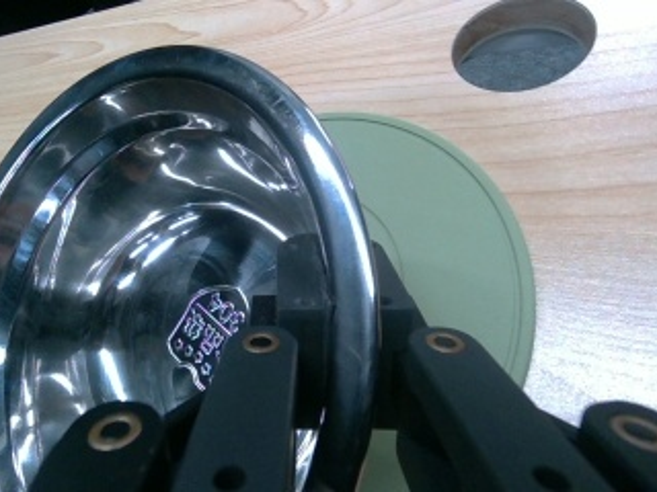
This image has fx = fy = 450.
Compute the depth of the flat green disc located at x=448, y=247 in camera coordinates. About 15.0 centimeters.
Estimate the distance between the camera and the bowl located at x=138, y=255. About 14.3 centimeters.
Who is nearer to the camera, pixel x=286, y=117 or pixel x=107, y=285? Pixel x=286, y=117.
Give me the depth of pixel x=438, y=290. About 14.5 centimeters.
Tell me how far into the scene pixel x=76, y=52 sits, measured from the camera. About 30.1 centimeters.
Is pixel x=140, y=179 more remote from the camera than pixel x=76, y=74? No.
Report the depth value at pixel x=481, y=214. About 15.1 centimeters.
